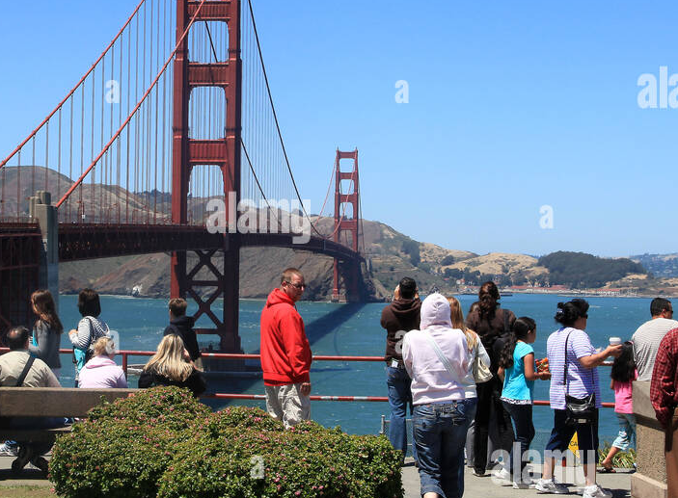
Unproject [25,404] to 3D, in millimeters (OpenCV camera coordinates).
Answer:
(-2627, 1303, 8339)

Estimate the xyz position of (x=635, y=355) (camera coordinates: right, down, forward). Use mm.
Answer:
(2318, 844, 8199)

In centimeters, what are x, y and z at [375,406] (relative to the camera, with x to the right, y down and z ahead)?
(217, 946, 6137)

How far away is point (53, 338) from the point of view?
1134 centimetres

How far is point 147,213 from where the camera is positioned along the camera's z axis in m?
71.6

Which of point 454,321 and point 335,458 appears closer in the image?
point 335,458

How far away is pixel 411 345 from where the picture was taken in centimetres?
709

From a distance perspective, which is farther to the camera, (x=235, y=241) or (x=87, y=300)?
(x=235, y=241)

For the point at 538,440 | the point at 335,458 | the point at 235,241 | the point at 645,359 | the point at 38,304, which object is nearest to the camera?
the point at 335,458

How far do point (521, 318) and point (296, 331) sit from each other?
2211 mm

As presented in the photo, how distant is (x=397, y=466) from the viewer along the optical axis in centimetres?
674

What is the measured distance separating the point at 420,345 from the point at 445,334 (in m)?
0.19

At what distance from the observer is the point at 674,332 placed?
20.7 feet

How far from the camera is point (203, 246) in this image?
2161 inches

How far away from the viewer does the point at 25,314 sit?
41559mm

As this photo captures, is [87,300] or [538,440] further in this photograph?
[538,440]

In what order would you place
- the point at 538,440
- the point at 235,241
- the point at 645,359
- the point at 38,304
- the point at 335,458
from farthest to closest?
the point at 235,241 > the point at 538,440 > the point at 38,304 > the point at 645,359 > the point at 335,458

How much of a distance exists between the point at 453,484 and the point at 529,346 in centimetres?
260

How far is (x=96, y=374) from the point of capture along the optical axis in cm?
879

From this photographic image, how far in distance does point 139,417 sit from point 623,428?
661cm

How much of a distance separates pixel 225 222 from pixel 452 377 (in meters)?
51.1

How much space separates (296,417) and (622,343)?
3.60 meters

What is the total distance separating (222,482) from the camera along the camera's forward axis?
6.23m
